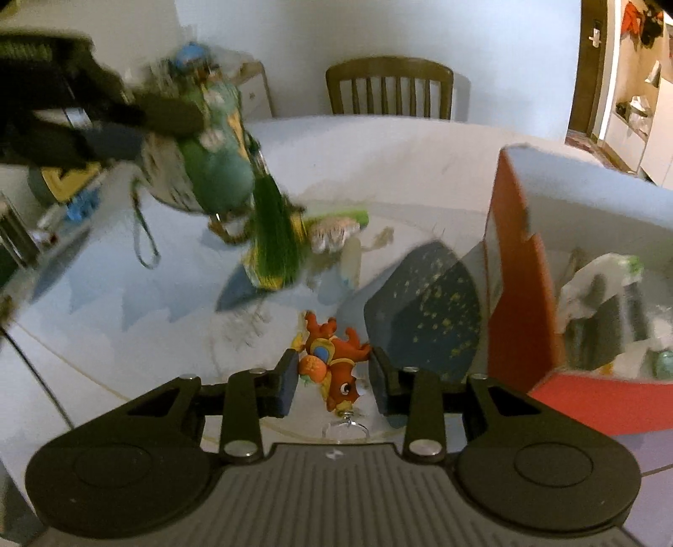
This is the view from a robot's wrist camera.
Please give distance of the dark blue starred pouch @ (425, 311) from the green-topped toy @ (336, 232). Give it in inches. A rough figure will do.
about 4 inches
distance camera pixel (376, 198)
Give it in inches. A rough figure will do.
about 14 inches
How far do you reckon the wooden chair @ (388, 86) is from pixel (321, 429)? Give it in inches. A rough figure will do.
about 44 inches
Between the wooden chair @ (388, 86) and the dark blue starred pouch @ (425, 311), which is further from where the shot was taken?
the wooden chair
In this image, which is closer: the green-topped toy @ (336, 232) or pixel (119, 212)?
the green-topped toy @ (336, 232)
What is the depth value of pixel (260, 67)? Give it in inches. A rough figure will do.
about 40 inches
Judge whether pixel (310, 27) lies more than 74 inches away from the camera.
nope
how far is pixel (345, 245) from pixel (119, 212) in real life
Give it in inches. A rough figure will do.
about 18 inches
